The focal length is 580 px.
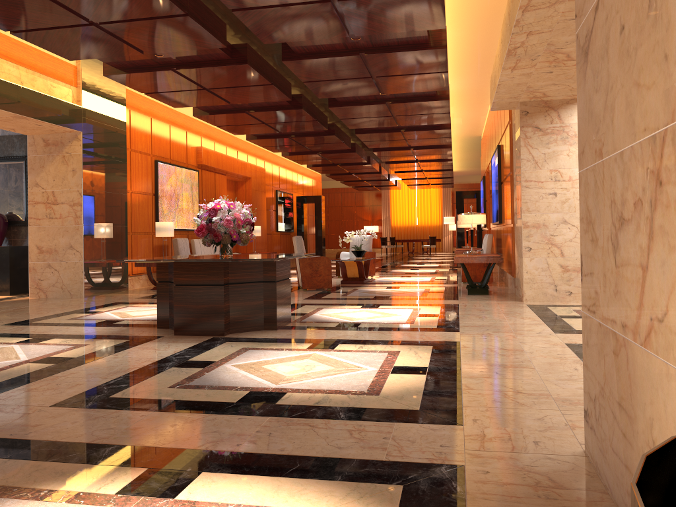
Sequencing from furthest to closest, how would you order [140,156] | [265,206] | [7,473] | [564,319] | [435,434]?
[265,206] > [140,156] > [564,319] > [435,434] > [7,473]

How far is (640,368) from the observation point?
172cm

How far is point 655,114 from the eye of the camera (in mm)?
1544

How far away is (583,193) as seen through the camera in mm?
2442

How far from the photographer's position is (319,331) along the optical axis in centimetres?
581

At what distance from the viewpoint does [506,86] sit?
7.14m

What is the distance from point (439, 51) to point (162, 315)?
15.3ft

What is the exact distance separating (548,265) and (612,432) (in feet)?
20.2

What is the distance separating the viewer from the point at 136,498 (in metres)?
2.11

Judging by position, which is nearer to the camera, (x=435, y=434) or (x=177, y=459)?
(x=177, y=459)

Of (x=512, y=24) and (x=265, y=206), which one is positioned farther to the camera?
(x=265, y=206)

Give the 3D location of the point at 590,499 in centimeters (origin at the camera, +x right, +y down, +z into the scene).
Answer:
(88, 94, 204)

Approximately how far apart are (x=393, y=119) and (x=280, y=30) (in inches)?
217

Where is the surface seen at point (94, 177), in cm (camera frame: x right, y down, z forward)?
(-414, -90, 996)

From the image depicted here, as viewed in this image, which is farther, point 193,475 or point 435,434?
point 435,434

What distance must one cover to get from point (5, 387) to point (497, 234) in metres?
10.0

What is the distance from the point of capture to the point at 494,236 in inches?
510

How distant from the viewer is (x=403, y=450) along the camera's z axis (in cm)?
254

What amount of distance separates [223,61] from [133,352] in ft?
14.9

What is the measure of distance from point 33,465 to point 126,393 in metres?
1.11

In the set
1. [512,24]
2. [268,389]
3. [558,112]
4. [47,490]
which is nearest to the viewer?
[47,490]

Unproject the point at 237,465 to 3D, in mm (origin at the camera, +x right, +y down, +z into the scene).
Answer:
(-412, 968, 2409)

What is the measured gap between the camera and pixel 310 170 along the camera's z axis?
82.6 ft
